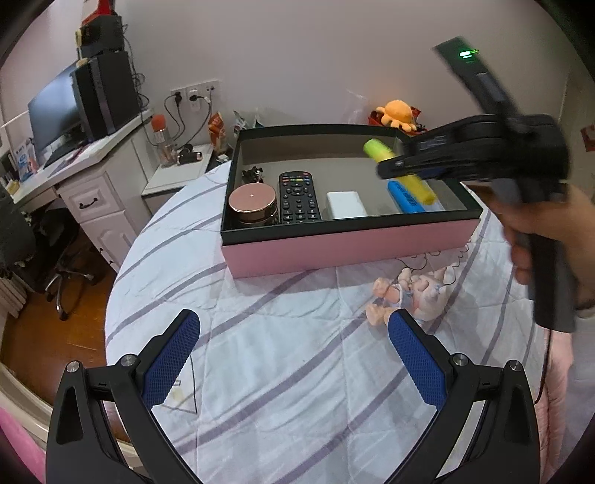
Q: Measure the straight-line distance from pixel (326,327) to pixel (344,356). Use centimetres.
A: ~2.9 cm
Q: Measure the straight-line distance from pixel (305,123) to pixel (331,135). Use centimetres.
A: ~84.9 cm
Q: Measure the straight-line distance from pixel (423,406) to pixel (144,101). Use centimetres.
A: ~139.8 cm
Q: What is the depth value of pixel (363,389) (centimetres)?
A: ~14.0 cm
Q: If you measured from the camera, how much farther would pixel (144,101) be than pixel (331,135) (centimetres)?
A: ~47.2 cm
